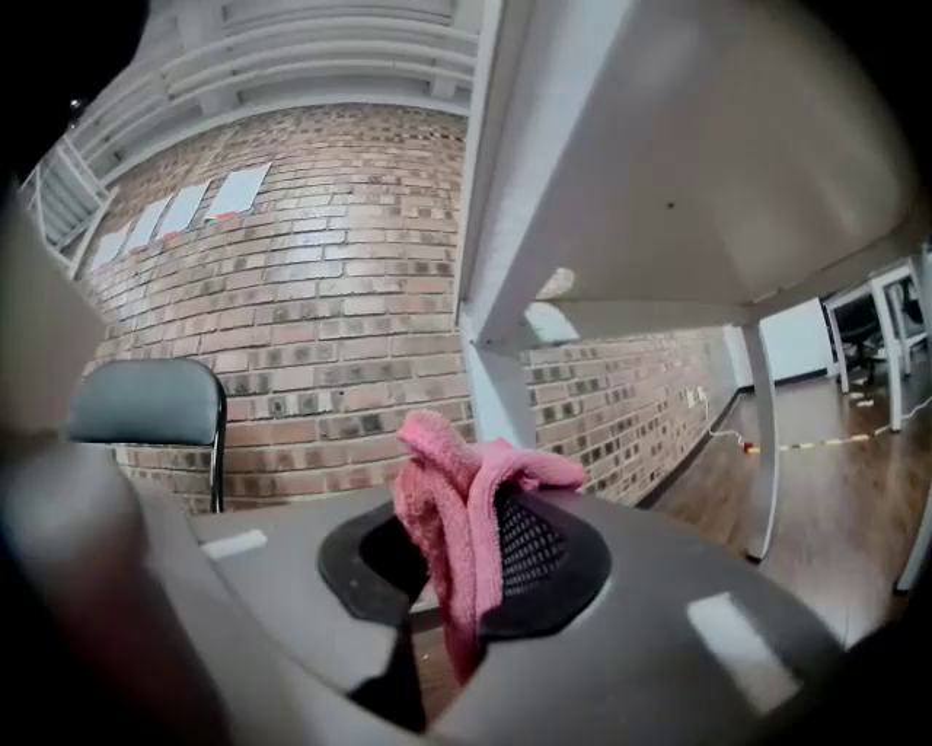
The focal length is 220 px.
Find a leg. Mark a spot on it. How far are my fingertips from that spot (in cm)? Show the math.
Where the fingertips would meet: at (457, 470), depth: about 10.7 cm
Leg: at (503, 413), depth: about 19.4 cm
Forward = object depth - fingertip depth = 19.4 - 10.7 = 8.7 cm
Right of the fingertips: about 3.6 cm
Down from the fingertips: about -1.2 cm
Distance = sqrt(forward^2 + right^2 + down^2) = sqrt(8.7^2 + 3.6^2 + (-1.2)^2) = 9.5 cm
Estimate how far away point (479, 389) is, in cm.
19.7
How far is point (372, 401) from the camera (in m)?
0.49
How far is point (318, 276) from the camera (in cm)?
49.9
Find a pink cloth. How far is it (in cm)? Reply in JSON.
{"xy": [460, 478], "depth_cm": 7.8}
